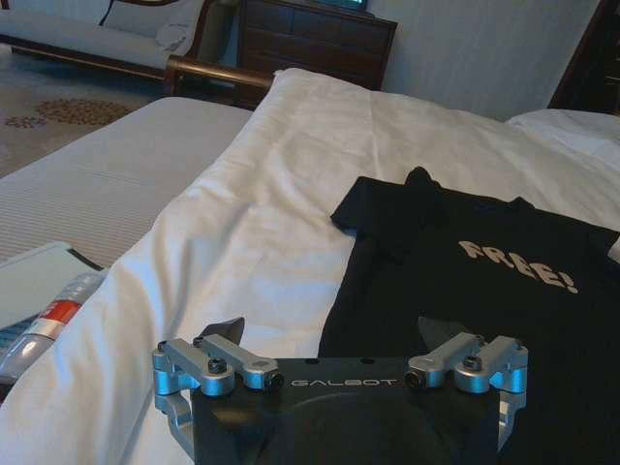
At which pixel can you see the shirt, and how far away, in cm? -> 465,281, 45.9 cm
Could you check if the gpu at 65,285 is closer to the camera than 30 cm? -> Can't see any gpu
